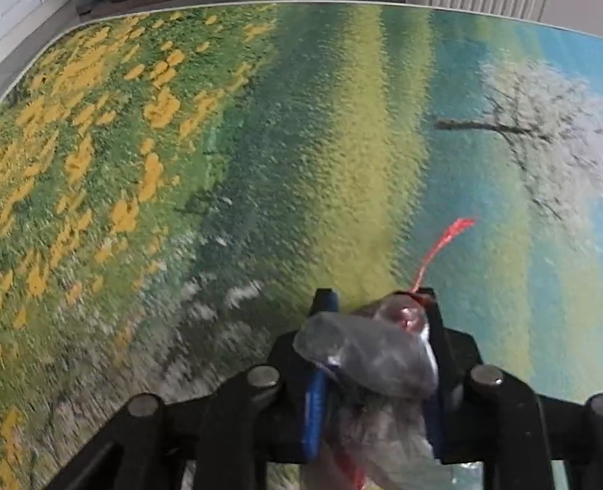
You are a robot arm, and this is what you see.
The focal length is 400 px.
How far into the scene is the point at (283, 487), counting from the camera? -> The depth is 4.2 inches.
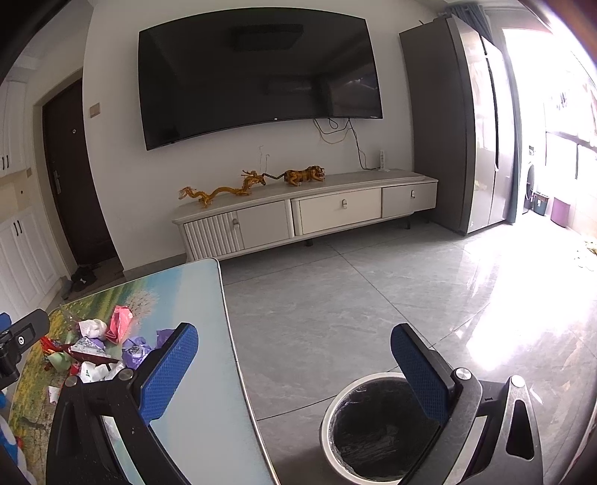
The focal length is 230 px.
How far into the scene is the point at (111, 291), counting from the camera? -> The depth is 16.8 inches.
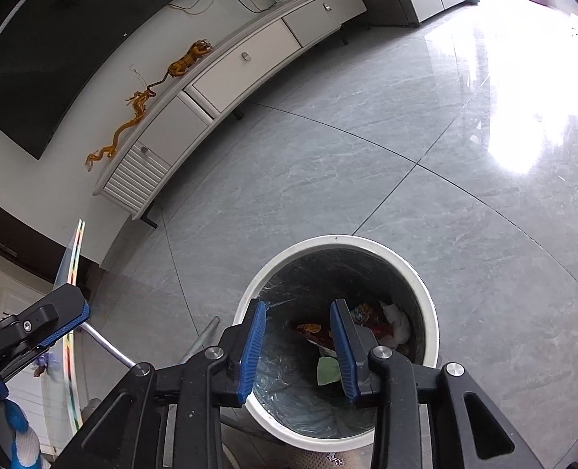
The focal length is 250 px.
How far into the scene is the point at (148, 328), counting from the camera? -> The depth is 34.0 inches.
